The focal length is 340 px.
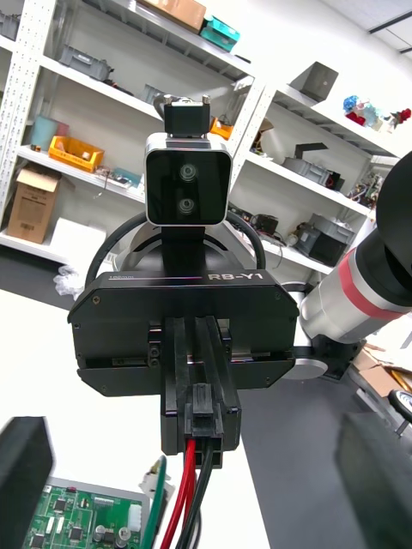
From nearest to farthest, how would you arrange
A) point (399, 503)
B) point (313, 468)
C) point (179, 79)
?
1. point (399, 503)
2. point (313, 468)
3. point (179, 79)

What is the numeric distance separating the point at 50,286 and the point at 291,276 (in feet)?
7.197

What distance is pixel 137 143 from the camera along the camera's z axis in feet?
8.958

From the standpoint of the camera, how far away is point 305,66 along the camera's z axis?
8.958 feet

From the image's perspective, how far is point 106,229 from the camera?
282.8 cm

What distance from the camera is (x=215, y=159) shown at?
0.190 metres

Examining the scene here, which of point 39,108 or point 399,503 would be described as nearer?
point 399,503

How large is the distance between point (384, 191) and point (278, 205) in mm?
2890

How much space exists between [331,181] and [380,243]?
267.8cm

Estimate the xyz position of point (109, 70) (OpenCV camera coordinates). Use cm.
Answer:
(-62.9, -136.3, 224.1)

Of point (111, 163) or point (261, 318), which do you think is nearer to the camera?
point (261, 318)

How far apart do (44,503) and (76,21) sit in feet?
9.459

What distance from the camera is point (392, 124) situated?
8.335 feet

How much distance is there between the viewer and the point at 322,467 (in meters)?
1.809

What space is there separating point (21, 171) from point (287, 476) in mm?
2404

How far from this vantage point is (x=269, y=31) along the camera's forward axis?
259.1cm

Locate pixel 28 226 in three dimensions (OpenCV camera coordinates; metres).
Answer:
(-1.235, -0.329, 2.372)

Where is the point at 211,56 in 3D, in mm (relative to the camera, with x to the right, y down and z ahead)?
(58, -1480, 2270)

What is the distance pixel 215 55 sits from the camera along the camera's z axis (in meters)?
2.204

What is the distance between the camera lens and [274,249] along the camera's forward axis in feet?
9.138

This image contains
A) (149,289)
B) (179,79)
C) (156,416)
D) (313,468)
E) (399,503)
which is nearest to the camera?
(399,503)

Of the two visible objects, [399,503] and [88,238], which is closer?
[399,503]

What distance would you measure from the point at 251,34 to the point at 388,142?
53.24 inches
